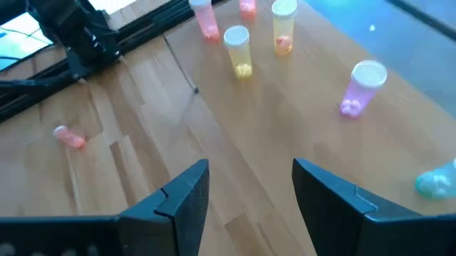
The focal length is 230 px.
Prompt: If this image were rotated a full 360 degrees, on which side of the pink bottle seen at (369, 74) would the white cap seen at (236, 36) be, right or left?
A: right B: left
Response: B

Prompt: With sorted(objs, key=lambda o: o.x), would the pink bottle seen at (369, 74) appear before or after a detection at the image's centre column?
A: before B: after
Response: B

